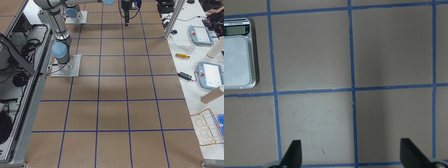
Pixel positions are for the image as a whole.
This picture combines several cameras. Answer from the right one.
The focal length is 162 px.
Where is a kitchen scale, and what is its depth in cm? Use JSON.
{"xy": [238, 56], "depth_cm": 46.0}
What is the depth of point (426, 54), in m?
0.48
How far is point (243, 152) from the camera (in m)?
0.52
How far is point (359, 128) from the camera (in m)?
0.50
